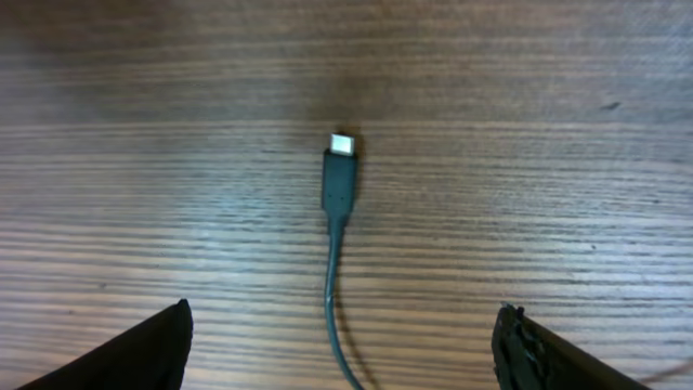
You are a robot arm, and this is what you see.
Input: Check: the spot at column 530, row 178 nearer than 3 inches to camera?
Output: Nope.
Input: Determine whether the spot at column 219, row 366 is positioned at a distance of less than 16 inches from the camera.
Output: Yep.
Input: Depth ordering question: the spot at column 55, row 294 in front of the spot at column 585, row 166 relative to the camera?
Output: Nope.
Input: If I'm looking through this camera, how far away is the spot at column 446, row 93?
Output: Approx. 4.4 inches.
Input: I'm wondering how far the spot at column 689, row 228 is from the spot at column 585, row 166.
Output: Approx. 1.8 inches.
